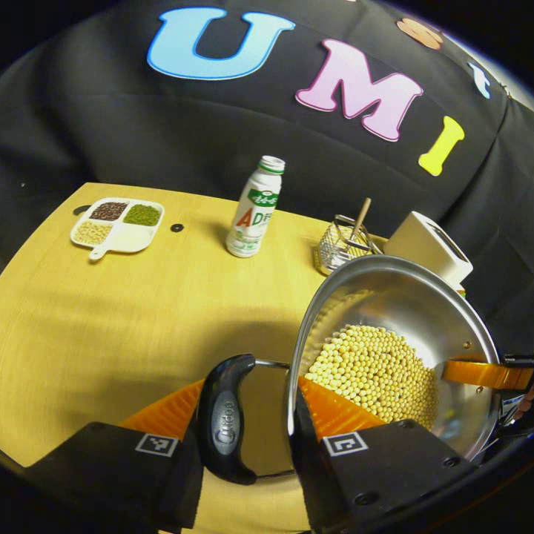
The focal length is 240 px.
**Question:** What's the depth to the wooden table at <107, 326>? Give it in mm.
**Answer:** 263 mm

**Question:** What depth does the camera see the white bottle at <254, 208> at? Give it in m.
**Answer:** 0.36 m

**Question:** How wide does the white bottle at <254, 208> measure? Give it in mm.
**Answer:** 59 mm

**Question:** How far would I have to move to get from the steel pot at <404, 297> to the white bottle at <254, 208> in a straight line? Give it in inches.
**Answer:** 10 in

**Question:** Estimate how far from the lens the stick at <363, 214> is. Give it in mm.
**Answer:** 451 mm

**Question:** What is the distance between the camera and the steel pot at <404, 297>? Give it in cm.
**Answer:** 22 cm

